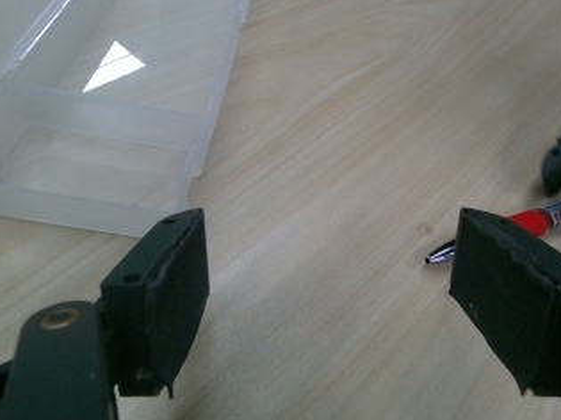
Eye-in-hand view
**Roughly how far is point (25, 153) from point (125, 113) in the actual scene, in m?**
Best guess: 0.040 metres.

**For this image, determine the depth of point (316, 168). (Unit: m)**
Point (316, 168) sits about 0.163 metres away.

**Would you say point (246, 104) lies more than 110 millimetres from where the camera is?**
yep

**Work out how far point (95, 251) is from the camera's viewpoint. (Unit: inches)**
Depth: 5.1 inches.

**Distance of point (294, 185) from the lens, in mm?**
I'd estimate 156 millimetres.

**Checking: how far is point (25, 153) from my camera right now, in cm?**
About 14.6 centimetres.

